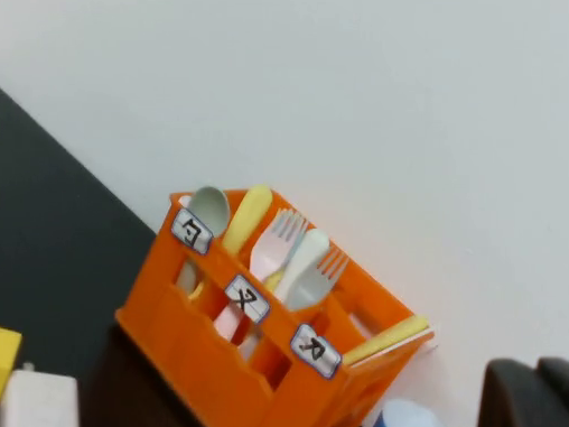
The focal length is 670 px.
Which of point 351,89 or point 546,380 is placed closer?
point 546,380

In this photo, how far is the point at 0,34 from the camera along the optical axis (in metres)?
0.757

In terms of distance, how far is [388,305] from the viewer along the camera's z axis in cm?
56.5

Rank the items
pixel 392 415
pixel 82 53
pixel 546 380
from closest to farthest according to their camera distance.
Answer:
pixel 546 380, pixel 392 415, pixel 82 53

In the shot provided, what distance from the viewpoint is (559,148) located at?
519 millimetres

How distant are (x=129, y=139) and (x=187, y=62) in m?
0.108

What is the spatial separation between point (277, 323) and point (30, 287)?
0.670 ft

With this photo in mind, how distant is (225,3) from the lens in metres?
0.628

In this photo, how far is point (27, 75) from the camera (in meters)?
0.750

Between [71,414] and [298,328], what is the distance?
0.152 metres

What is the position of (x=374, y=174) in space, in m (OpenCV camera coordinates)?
(0.077, -0.034, 0.581)

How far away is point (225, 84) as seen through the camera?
63.6cm

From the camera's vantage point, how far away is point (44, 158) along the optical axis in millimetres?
677

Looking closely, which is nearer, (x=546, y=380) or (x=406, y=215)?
(x=546, y=380)

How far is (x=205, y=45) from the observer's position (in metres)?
0.642

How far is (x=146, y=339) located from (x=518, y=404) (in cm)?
45.9

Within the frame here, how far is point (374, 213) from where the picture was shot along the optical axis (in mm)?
587

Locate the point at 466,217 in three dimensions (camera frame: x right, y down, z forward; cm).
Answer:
(14.7, 0.4, 55.5)

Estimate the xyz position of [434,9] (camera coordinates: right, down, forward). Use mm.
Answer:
(118, -161, 544)

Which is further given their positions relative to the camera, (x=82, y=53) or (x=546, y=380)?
(x=82, y=53)

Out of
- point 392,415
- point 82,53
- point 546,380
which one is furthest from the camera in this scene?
point 82,53

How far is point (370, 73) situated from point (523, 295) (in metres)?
0.218

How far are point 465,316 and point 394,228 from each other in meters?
0.093
